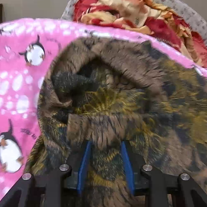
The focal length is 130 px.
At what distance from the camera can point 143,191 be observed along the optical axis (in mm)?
59

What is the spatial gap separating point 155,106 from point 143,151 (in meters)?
0.057

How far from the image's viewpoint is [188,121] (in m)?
0.139

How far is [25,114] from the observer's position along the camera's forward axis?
12.5 centimetres

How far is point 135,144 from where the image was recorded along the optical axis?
0.373 ft

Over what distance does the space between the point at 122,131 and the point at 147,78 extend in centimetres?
9.0

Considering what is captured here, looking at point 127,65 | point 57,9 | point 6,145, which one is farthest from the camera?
point 57,9

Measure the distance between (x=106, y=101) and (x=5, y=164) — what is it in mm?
131

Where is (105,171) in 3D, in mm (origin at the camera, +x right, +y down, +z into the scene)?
(2, 60, 100)

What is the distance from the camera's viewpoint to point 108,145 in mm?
110

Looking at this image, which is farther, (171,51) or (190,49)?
(190,49)

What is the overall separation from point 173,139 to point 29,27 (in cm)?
28.2

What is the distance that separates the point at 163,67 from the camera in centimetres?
17.8

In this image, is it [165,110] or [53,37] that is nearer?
[165,110]

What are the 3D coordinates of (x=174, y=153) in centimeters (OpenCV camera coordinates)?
(7.7, 5.3, 11.3)

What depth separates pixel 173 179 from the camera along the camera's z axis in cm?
6.2

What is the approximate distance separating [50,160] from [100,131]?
52 mm

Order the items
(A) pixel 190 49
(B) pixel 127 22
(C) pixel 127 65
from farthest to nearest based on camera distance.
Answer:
(A) pixel 190 49 > (B) pixel 127 22 > (C) pixel 127 65

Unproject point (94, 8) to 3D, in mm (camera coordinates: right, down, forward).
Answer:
(-36, -384, 401)

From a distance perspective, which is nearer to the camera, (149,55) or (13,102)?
(13,102)

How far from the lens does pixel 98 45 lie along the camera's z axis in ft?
0.502

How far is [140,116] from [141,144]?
1.11 inches

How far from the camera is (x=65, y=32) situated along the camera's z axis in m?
0.171
